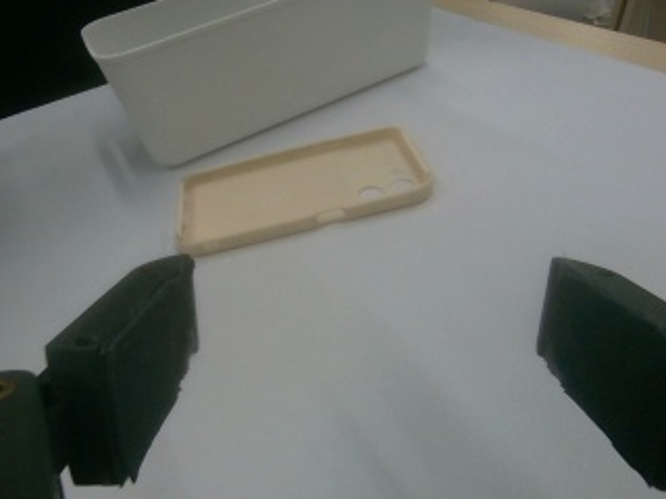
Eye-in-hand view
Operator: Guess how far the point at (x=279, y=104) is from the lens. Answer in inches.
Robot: 14.2 inches
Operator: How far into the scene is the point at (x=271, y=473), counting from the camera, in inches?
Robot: 7.3 inches
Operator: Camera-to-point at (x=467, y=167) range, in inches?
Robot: 12.0 inches
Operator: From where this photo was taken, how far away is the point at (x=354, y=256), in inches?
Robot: 10.3 inches
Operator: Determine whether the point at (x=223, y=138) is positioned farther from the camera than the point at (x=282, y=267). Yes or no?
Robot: yes
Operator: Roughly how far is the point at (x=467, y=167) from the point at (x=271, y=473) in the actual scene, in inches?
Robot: 8.7 inches
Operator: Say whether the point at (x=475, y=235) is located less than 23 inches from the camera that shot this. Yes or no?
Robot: yes
